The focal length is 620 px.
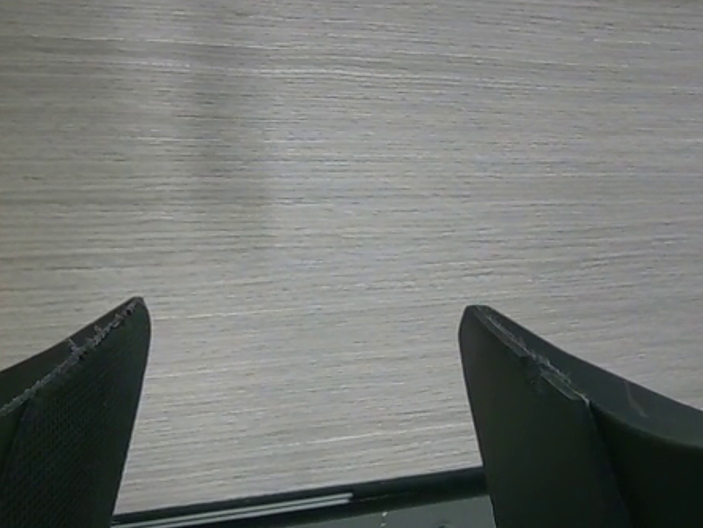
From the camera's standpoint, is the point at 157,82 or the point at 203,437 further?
the point at 203,437

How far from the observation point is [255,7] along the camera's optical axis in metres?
0.275

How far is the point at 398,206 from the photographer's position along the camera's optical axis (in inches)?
12.68

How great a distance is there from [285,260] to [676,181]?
243mm

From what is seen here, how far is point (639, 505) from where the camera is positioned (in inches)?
2.81

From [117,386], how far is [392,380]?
0.238 m

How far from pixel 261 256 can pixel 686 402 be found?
0.308 meters

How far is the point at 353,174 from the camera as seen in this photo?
0.310 meters

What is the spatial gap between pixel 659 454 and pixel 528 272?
299 mm

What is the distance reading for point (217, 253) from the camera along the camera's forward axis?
297 millimetres

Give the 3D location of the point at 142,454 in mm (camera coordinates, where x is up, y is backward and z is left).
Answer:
(-95, -310, 105)

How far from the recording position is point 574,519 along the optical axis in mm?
88

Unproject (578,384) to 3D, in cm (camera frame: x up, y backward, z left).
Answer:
(-1.8, -9.5, -3.4)

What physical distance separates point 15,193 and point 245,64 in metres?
0.117

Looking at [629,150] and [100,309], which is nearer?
[100,309]

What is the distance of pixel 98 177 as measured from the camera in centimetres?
27.1

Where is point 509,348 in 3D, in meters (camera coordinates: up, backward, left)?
(-0.015, -0.115, -0.029)

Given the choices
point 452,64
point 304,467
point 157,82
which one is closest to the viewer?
point 157,82

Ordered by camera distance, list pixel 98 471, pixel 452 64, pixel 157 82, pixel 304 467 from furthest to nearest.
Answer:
pixel 304 467, pixel 452 64, pixel 157 82, pixel 98 471

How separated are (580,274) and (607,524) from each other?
0.310 metres

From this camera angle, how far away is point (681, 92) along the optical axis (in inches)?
14.30

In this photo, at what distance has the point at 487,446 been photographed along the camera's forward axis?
0.129 metres
